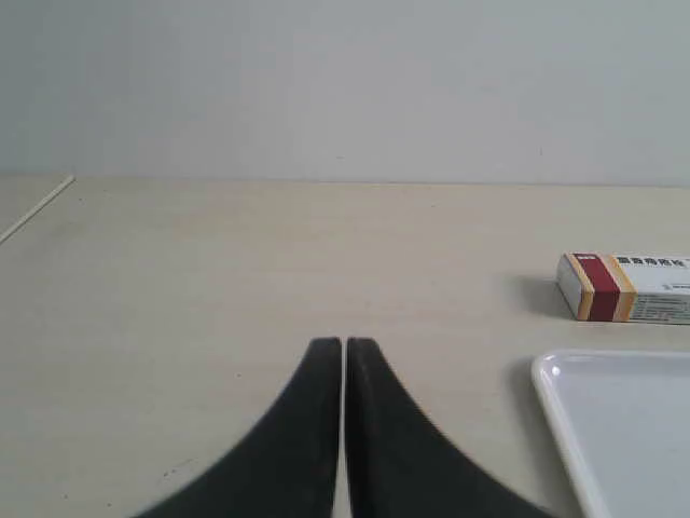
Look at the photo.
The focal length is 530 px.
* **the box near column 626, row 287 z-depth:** 433mm
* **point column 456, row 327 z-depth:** 441mm
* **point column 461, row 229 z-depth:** 594mm
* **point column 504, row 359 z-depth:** 407mm
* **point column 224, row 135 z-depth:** 696mm
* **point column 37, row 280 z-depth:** 508mm
